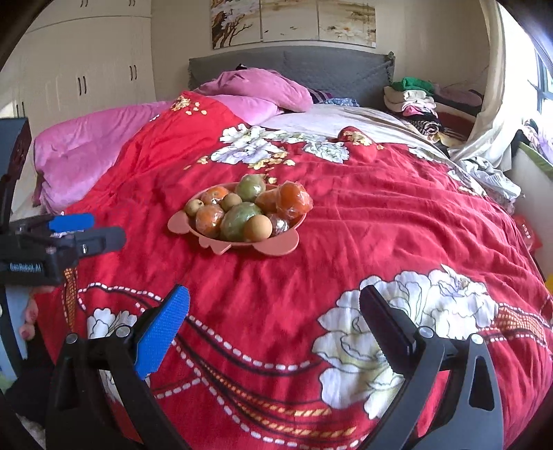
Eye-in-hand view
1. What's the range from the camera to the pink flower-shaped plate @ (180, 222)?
Its depth is about 23.5 centimetres.
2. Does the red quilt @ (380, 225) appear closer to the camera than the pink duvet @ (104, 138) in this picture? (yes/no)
yes
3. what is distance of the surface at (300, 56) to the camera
It's about 149.2 centimetres away.
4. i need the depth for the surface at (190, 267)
20.1 centimetres.
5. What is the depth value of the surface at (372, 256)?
I'd say 19.0 centimetres.
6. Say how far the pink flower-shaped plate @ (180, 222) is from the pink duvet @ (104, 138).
Estimated: 40.0 centimetres.
